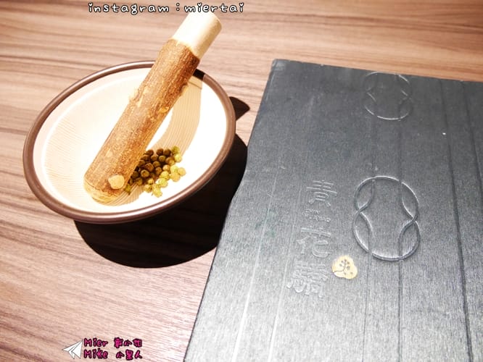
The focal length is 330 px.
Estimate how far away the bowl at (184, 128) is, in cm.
23.7
